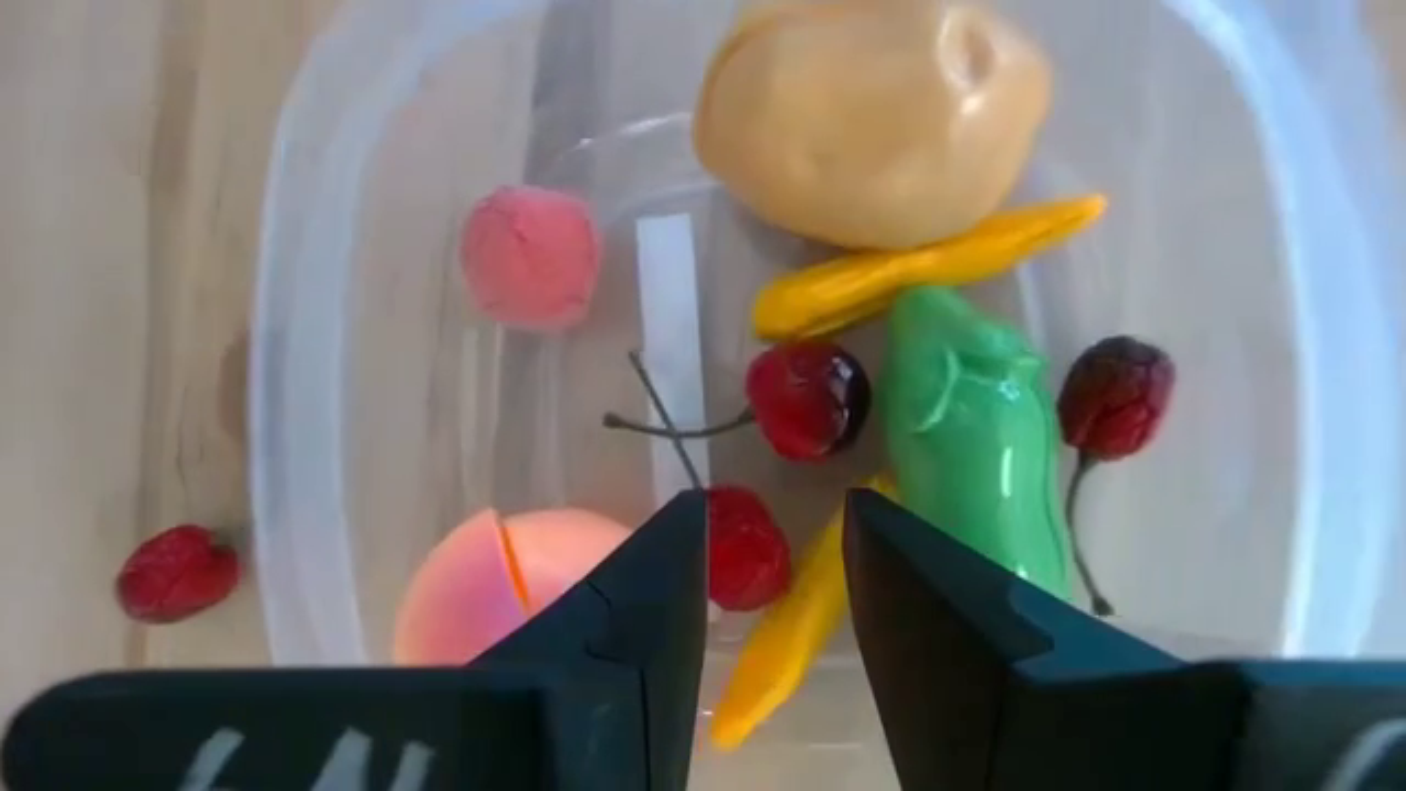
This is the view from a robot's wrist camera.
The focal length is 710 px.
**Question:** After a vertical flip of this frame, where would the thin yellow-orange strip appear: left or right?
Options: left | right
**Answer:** right

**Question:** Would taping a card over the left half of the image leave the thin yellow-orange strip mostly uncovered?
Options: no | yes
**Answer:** yes

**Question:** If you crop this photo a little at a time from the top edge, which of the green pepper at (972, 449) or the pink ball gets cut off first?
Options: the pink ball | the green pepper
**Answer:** the pink ball

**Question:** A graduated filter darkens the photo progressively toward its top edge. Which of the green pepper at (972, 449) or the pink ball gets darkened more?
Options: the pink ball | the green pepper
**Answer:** the pink ball

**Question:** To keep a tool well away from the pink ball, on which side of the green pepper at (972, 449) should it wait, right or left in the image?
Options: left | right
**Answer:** right

